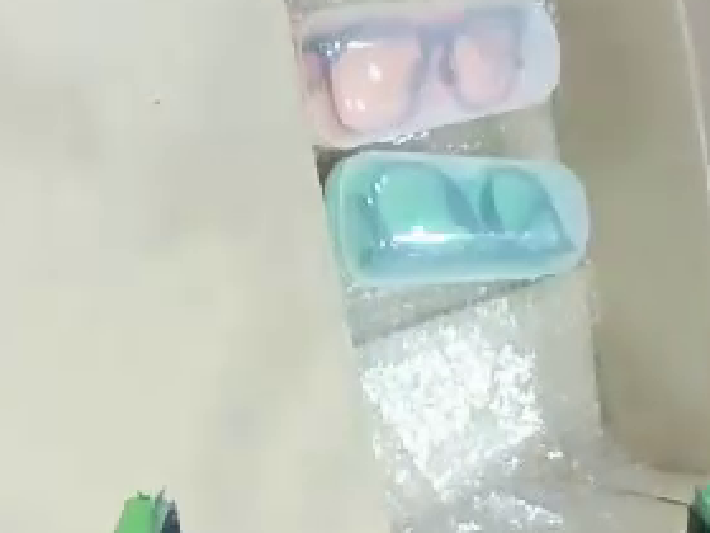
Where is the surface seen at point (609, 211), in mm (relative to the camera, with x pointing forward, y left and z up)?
(488, -139, 30)

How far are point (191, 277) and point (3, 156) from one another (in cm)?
6.9

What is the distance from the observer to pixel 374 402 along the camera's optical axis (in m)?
0.421

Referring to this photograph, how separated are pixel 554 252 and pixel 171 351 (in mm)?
253

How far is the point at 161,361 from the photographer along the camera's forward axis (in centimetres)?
28.1

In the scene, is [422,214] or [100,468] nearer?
[100,468]

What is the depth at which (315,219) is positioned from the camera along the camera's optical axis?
294 millimetres

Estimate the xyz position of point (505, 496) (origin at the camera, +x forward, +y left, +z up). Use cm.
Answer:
(47.7, -8.0, -12.3)

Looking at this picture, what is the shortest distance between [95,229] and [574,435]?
1.102 feet

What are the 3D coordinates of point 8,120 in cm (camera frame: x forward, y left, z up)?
(26.2, 10.5, 4.3)

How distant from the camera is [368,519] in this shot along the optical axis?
0.308 meters

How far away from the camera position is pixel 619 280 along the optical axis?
493 millimetres

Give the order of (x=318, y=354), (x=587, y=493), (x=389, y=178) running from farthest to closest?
(x=587, y=493)
(x=389, y=178)
(x=318, y=354)

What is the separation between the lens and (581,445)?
51.7 cm

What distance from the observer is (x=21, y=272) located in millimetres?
265

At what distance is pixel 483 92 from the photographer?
43.2 cm

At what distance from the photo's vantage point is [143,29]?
273mm

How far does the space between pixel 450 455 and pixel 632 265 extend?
145 millimetres

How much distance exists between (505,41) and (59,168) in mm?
247

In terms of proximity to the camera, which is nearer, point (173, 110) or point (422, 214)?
point (173, 110)

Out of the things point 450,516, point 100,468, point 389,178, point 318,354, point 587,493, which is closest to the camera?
point 100,468

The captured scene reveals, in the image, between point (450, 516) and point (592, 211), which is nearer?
point (450, 516)
